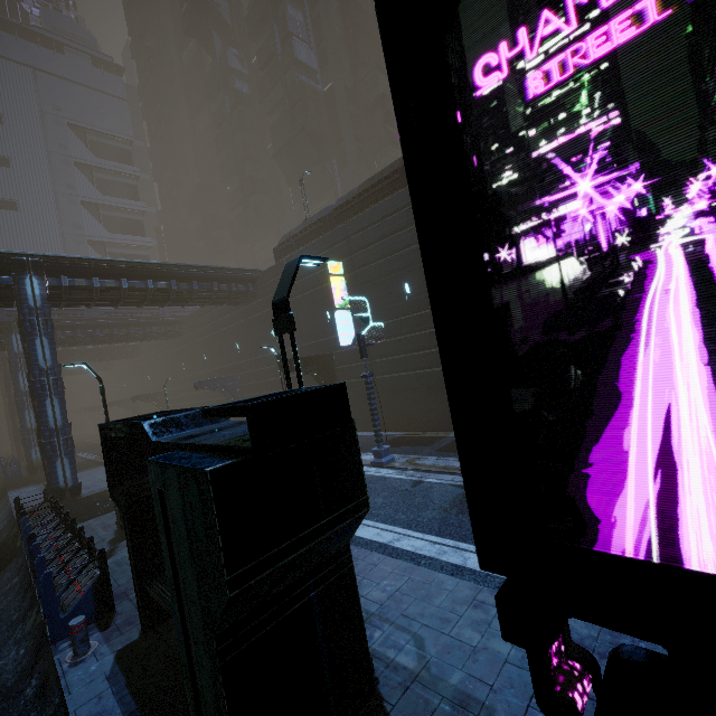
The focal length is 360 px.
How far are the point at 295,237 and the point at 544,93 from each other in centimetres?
2414

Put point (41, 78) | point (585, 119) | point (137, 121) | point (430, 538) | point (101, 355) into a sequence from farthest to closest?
1. point (137, 121)
2. point (41, 78)
3. point (101, 355)
4. point (430, 538)
5. point (585, 119)

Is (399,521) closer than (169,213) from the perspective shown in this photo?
Yes

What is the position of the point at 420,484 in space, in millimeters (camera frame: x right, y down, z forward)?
(1913, 3913, 11031)

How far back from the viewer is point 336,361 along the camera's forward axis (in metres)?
21.9

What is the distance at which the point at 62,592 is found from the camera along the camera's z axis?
24.8 feet

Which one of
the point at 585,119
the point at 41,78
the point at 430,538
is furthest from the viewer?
the point at 41,78

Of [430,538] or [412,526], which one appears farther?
[412,526]

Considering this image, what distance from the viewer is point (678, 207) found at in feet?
4.13

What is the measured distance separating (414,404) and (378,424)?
5.00m

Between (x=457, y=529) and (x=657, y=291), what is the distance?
25.8 feet

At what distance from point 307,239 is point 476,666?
74.1ft

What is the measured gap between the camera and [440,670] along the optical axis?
15.0ft

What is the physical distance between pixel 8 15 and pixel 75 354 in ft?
245

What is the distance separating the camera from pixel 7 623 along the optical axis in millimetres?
8859

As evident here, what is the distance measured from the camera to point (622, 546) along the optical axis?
1489mm

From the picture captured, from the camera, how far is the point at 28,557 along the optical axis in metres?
9.81

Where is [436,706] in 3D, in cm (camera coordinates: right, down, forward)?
(91, 400, 411)

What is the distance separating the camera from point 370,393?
13906 mm

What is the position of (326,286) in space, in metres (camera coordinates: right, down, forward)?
(-1.93, -4.31, 21.72)

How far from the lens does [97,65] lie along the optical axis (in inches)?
2325

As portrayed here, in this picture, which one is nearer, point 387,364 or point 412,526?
point 412,526

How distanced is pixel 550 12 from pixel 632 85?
18.9 inches
